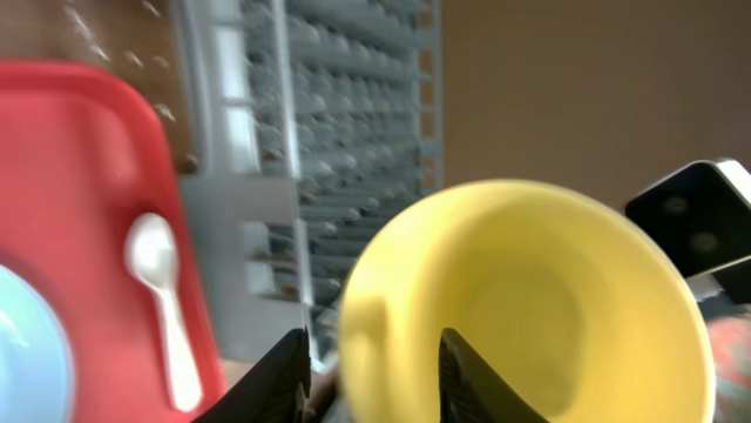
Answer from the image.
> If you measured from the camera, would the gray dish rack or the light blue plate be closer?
the light blue plate
